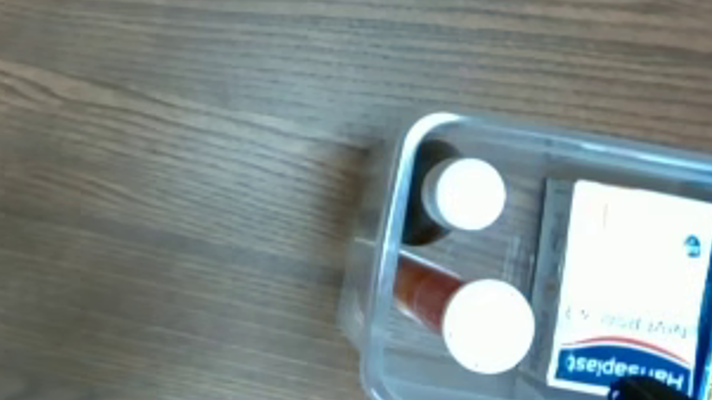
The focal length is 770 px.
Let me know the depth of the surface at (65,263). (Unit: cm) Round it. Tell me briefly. The surface at (65,263) sits 39 cm from the camera.
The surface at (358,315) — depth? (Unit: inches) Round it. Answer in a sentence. Relative to the camera, the surface at (358,315) sits at a depth of 17 in.
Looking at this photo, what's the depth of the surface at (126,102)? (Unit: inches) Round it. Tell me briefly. The surface at (126,102) is at a depth of 16 in.
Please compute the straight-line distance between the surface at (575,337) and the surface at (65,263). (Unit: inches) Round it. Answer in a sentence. The actual distance between the surface at (575,337) and the surface at (65,263) is close to 11 in.
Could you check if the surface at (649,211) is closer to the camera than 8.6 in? Nope.
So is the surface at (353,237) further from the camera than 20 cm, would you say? Yep.
